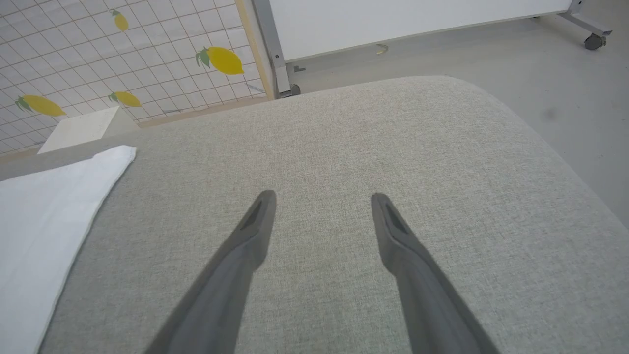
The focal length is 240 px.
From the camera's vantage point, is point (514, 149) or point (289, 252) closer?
point (289, 252)

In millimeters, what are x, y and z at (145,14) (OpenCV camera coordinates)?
(-415, -396, 570)

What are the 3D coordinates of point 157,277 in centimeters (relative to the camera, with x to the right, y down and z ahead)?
(-10.5, 6.7, 15.8)

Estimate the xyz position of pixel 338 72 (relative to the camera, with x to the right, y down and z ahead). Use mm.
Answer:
(93, -402, 940)

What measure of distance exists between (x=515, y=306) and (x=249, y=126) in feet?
0.836

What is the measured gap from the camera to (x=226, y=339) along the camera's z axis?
0.207 ft

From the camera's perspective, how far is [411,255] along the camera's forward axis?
0.079 m

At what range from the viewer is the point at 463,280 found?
0.144 metres

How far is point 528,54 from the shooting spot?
0.867 metres

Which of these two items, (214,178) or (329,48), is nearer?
(214,178)

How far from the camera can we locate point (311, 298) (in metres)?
0.141

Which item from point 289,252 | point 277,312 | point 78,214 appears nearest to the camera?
point 277,312

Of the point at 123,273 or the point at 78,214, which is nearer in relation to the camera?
the point at 123,273

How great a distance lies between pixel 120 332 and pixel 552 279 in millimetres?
261

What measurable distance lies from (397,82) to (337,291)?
246mm

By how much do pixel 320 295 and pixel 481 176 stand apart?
0.151 meters

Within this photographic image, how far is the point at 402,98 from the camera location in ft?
0.845

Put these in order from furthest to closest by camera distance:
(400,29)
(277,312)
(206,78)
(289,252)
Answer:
1. (400,29)
2. (206,78)
3. (289,252)
4. (277,312)

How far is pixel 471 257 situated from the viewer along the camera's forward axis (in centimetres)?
15.2

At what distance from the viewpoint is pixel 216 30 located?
623 millimetres

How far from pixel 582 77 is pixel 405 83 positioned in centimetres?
93.0

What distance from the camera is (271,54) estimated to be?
0.844 metres

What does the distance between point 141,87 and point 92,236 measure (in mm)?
707
